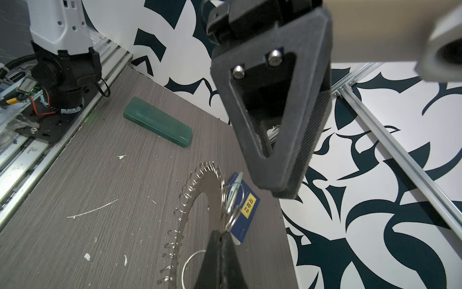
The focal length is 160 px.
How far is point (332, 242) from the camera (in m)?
0.522
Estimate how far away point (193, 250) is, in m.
0.382
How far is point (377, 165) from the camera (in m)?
0.500
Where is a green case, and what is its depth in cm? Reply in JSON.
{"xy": [140, 112], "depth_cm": 45.8}
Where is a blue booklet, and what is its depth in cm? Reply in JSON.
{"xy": [251, 202], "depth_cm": 55.7}
